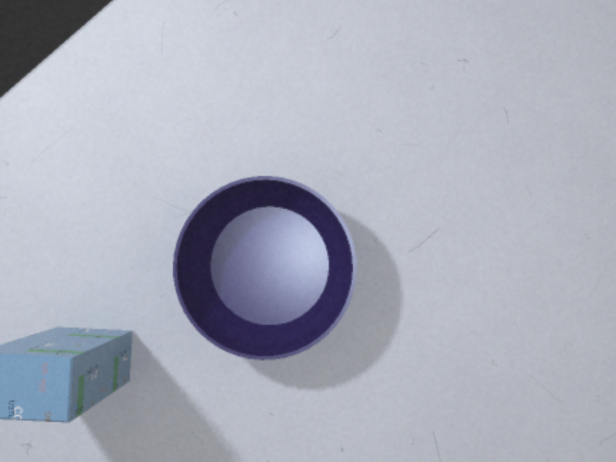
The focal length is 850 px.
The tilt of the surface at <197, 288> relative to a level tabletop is 65 degrees.
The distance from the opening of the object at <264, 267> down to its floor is 3.0 cm.
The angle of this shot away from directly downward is 2 degrees.
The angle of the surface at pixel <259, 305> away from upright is 90 degrees.
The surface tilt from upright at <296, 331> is 27 degrees.
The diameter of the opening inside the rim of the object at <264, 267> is 8.2 cm.
